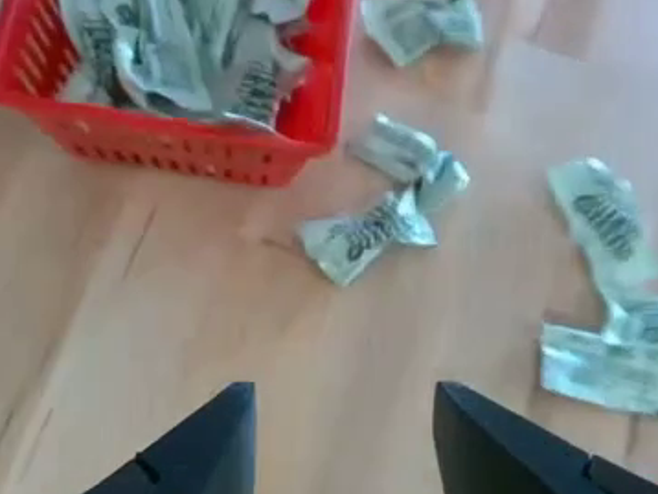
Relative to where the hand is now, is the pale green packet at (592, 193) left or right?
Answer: The pale green packet at (592, 193) lies to the gripper's right.
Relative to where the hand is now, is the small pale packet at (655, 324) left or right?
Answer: The small pale packet at (655, 324) lies to the gripper's right.
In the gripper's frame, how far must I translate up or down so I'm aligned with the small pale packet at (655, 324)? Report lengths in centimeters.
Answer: For the arm to point straight at the small pale packet at (655, 324), its up/down shift in the tool frame is 3.4 cm down.
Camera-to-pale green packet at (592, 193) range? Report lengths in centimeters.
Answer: From the look of it, the pale green packet at (592, 193) is 26.1 cm from the camera.
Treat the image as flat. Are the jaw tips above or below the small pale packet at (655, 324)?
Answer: The jaw tips appear below the small pale packet at (655, 324) in the image.
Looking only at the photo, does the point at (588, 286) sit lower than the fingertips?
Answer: No.
